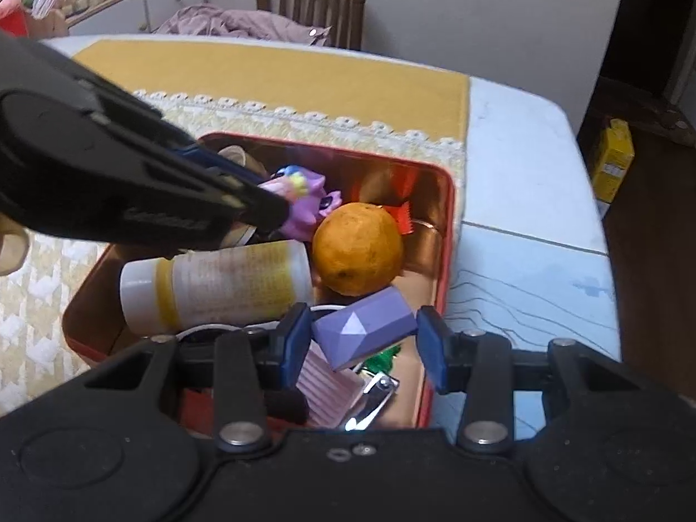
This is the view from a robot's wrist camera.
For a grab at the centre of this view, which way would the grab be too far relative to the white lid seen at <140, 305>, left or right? right
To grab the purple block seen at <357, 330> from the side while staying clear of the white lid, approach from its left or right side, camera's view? right
